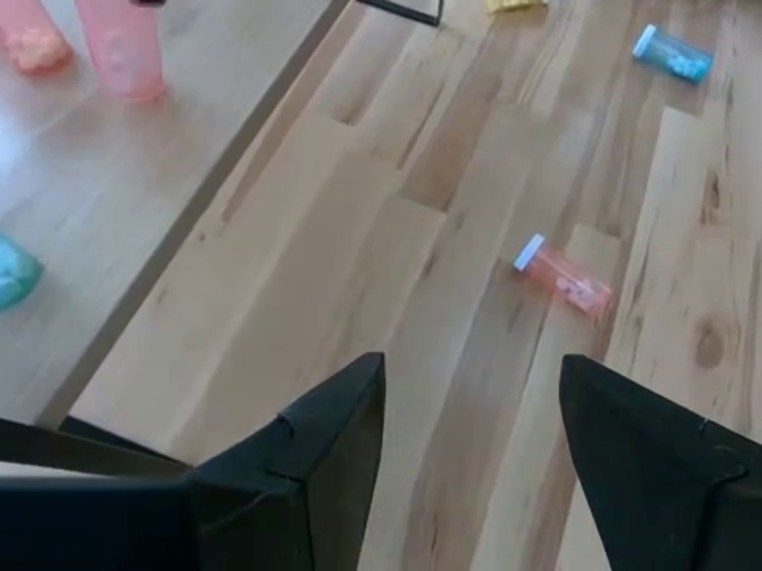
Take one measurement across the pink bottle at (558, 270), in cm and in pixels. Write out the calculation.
Actual size ≈ 6.5 cm
Endpoints: (524, 249), (607, 302)
Size in the image = √((607 − 524)² + (302 − 249)²) = 98 px
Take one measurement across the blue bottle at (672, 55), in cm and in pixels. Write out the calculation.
Actual size ≈ 6.3 cm
Endpoints: (640, 39), (706, 73)
Size in the image = √((706 − 640)² + (73 − 39)²) = 74 px
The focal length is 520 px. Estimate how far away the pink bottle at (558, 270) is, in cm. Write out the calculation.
Depth = focal length × actual size / size in the image = 520 × 6.5 / 98 = 34.5 cm
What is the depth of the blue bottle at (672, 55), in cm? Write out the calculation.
Depth = focal length × actual size / size in the image = 520 × 6.3 / 74 = 44.3 cm
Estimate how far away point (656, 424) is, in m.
0.074
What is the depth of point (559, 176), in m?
0.384
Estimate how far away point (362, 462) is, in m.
0.082
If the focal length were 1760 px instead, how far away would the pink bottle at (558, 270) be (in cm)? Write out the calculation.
Depth = focal length × actual size / size in the image = 1760 × 6.5 / 98 = 116.7 cm
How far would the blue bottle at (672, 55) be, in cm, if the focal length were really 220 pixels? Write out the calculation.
Depth = focal length × actual size / size in the image = 220 × 6.3 / 74 = 18.7 cm
